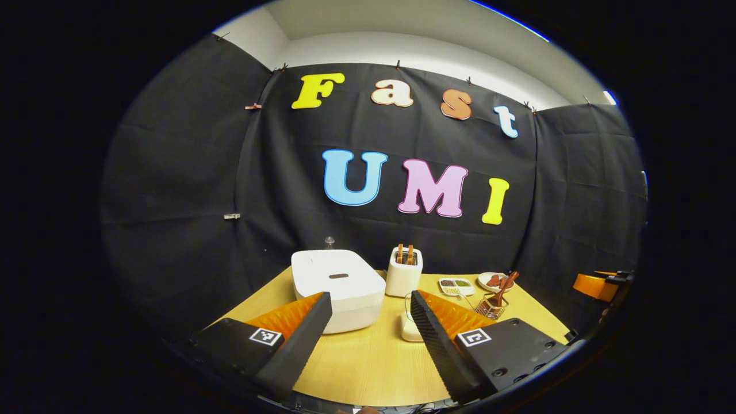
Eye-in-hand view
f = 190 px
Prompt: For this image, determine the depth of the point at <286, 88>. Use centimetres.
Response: 80.3 centimetres

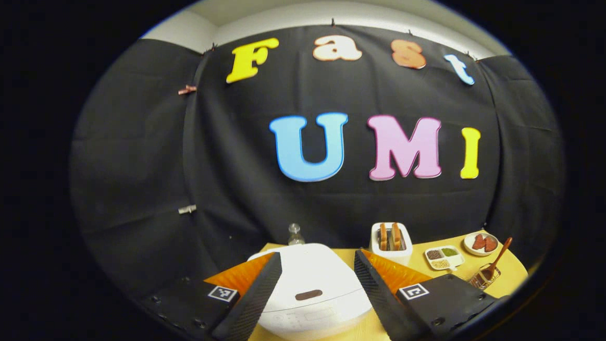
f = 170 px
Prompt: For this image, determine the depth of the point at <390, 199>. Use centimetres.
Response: 61.9 centimetres

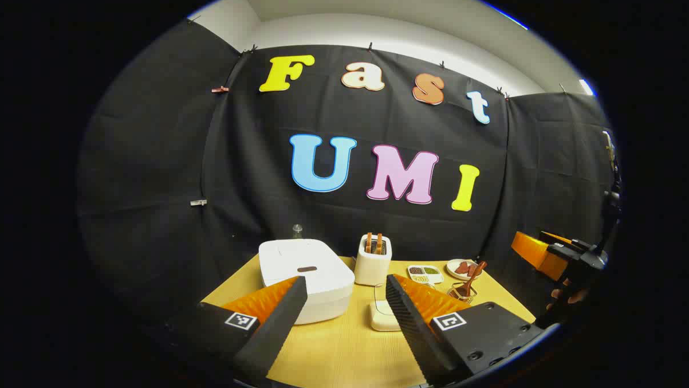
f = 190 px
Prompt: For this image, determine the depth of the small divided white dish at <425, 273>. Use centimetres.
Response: 68.0 centimetres

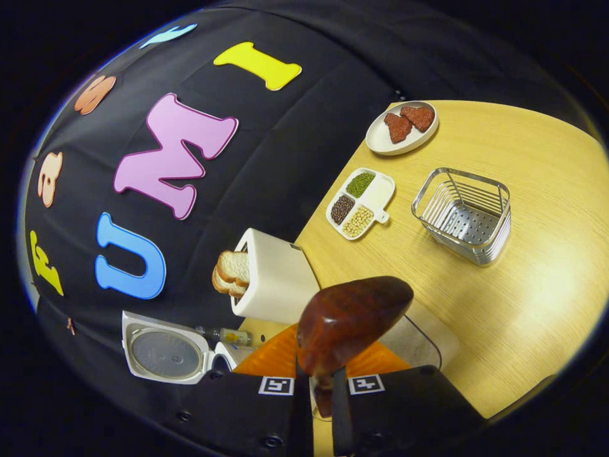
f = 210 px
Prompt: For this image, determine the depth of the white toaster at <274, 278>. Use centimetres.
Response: 35.3 centimetres

